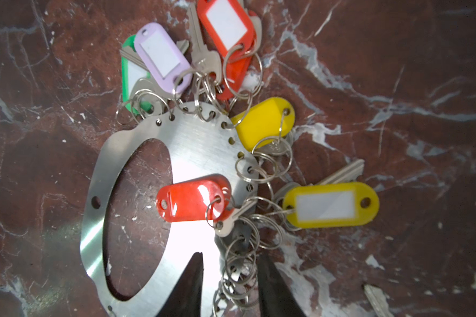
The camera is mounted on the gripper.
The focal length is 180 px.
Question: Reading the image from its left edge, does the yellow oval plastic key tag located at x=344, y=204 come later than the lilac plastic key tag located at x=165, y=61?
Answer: yes

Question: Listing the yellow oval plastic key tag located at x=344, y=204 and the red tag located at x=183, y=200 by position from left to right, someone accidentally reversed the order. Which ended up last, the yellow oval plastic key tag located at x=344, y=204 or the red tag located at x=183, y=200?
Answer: the red tag

